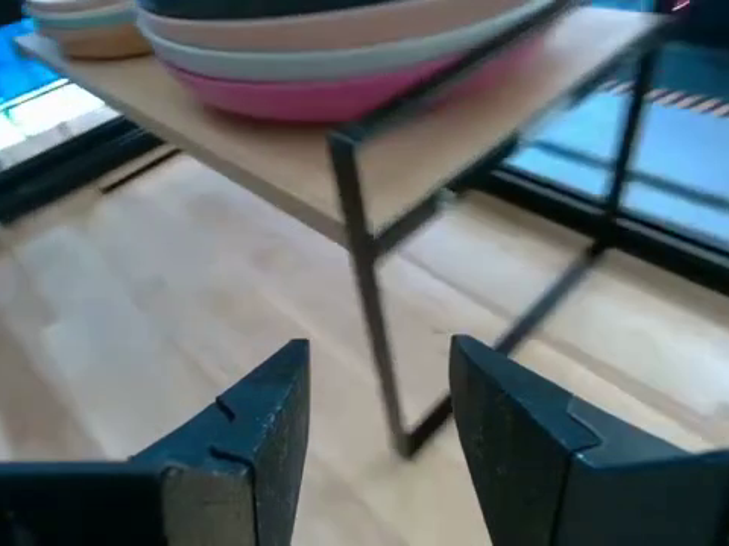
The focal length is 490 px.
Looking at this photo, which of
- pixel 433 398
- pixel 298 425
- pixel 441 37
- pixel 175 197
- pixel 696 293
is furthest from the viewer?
pixel 175 197

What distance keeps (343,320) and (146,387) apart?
5.21 inches

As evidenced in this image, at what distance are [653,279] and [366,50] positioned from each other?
245 millimetres

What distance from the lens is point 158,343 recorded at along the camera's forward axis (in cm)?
32.8

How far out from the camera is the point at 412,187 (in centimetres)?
16.9

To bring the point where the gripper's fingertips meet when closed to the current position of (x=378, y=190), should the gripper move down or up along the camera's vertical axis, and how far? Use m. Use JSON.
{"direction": "up", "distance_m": 0.047}

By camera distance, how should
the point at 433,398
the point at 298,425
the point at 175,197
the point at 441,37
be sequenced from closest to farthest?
1. the point at 298,425
2. the point at 441,37
3. the point at 433,398
4. the point at 175,197

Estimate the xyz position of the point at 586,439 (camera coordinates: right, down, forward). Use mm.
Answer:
(29, 21, 65)

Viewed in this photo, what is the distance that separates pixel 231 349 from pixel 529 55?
23.6 cm

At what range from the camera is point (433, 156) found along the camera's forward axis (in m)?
0.180

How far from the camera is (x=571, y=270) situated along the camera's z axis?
0.329 meters

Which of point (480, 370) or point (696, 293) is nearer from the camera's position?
point (480, 370)

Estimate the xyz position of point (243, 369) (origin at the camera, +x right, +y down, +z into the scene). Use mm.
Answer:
(-76, 60, 305)

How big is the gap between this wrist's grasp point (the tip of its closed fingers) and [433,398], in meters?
0.177

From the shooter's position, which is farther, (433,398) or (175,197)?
(175,197)

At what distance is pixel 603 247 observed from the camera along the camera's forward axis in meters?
0.339

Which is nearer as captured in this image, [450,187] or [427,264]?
[450,187]

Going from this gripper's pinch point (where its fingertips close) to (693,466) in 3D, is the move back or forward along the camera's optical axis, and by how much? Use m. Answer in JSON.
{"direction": "back", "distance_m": 0.065}

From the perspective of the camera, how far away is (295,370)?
0.085m

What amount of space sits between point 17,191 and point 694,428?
58.6cm

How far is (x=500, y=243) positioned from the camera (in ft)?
1.167

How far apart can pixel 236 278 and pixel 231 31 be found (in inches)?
8.54

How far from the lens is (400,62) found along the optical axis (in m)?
0.174

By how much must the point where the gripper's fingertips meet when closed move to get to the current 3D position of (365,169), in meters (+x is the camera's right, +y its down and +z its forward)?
(-0.003, -0.057, 0.071)

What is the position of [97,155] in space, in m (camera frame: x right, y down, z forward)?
(-0.290, -0.128, 0.516)

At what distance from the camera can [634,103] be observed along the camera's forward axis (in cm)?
27.1

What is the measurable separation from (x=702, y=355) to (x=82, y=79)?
1.334 feet
